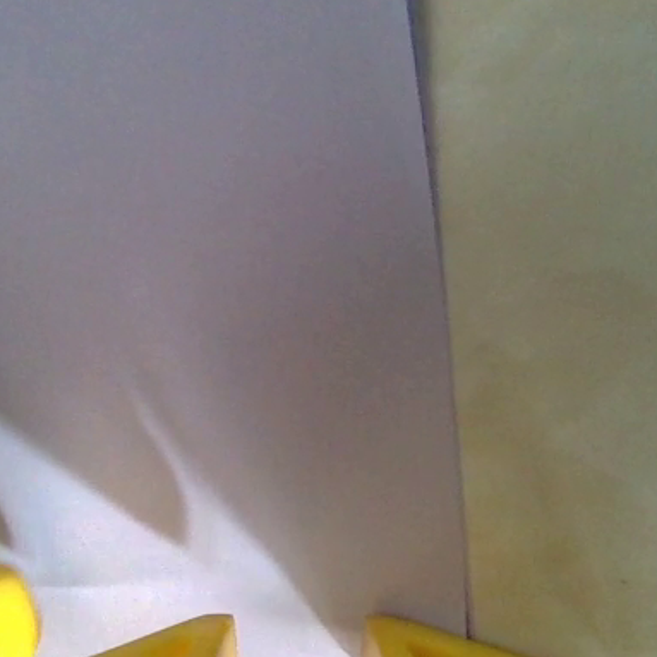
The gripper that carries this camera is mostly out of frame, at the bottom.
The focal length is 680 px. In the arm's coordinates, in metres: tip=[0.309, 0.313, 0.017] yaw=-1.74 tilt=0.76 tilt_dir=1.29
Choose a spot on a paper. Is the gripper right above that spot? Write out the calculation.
Paper: pixel (148, 187)
Spot straight below the gripper: (324, 631)
Error right in the image ≈ -0.030 m
Error up in the image ≈ 0.060 m
Image right, in the arm's axes = (cos(yaw), sin(yaw)) = (cos(-1.74), sin(-1.74)) = (-0.168, -0.986)
Image up, in the arm's axes = (-sin(yaw), cos(yaw)) = (0.986, -0.168)
Move = error right × image right + error up × image up = -0.030 × (-0.168, -0.986) + 0.060 × (0.986, -0.168) = (0.064, 0.019) m
New position = tip + move = (0.309, 0.313) + (0.064, 0.019) = (0.373, 0.332) m
Distance to move = √(0.064² + 0.019²) = 0.067 m
Lined up (within 0.02 m)? 0.067 ≥ 0.02, so no
